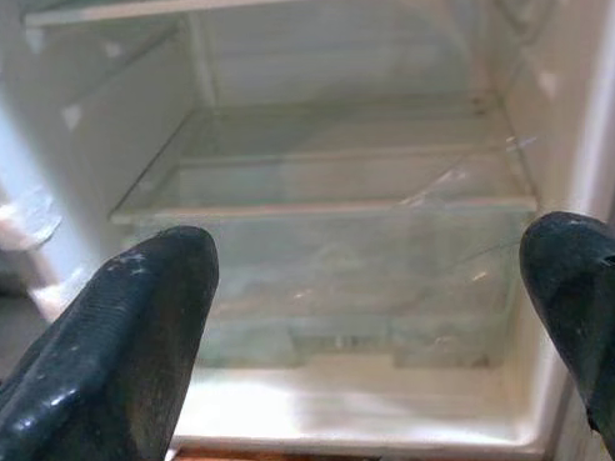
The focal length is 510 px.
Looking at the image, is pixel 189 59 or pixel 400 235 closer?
pixel 400 235

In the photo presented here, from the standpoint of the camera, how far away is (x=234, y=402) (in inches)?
22.62

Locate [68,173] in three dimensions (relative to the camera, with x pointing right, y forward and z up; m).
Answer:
(-0.202, 0.446, 0.049)

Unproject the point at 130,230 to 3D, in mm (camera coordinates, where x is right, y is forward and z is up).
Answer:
(-169, 504, 0)

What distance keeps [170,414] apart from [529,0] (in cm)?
43.8

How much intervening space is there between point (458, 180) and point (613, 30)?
23.2 cm

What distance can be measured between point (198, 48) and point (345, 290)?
36.4 cm

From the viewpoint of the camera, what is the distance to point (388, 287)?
1.659ft

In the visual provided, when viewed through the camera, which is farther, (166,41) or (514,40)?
(166,41)

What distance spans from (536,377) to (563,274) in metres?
0.406

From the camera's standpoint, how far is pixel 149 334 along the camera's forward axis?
0.229 feet

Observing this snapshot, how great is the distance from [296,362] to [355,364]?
6.7 cm

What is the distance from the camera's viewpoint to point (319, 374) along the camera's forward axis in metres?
0.585

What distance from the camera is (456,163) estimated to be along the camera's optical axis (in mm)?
499

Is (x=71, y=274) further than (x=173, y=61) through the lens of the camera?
No

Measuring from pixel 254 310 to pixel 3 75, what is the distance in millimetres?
308

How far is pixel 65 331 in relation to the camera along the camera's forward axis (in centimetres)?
6.5

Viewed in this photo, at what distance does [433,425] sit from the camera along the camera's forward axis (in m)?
0.518

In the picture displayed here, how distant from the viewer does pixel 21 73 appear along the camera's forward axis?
40.2 centimetres

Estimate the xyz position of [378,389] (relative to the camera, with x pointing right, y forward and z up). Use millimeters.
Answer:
(77, 559, -173)

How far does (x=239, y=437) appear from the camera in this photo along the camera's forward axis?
547 millimetres
